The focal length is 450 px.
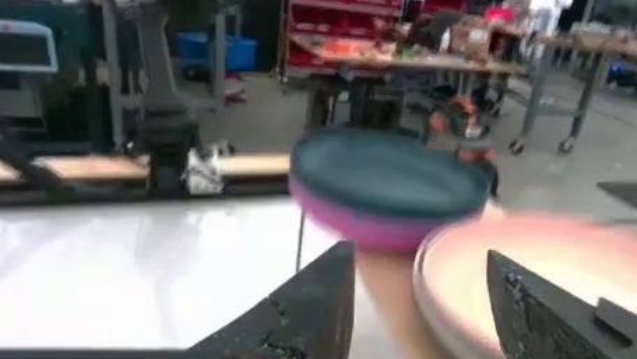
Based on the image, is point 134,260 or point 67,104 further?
point 67,104

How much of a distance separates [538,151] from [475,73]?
0.871 meters

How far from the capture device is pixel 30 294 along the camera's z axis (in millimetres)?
518

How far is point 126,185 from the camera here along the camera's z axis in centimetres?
73.3

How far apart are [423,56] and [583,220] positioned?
1.566 meters

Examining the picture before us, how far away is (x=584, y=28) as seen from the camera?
333.7 cm

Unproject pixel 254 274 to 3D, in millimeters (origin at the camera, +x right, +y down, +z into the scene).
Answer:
(-77, 119, 578)

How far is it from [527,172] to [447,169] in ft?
9.920

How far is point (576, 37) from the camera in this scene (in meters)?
3.263

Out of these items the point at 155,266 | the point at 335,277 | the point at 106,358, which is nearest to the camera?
the point at 106,358

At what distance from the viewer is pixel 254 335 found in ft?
0.207

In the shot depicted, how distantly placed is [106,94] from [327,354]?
2937 millimetres

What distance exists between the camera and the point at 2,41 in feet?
7.272

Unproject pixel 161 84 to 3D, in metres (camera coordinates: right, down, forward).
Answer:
(-0.219, -0.134, 0.664)

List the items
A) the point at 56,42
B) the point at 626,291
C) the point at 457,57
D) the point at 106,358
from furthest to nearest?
the point at 457,57, the point at 56,42, the point at 626,291, the point at 106,358

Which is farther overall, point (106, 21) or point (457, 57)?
point (457, 57)

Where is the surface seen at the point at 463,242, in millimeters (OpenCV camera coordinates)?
(115, 50, 347)

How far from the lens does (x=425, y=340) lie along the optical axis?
11.55 inches

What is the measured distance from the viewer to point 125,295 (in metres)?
0.526

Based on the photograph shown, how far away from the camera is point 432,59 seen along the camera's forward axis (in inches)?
126.63

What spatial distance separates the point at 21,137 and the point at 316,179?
105.72 inches

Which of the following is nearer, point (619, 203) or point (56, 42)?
point (56, 42)

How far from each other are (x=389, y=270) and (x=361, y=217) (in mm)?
49
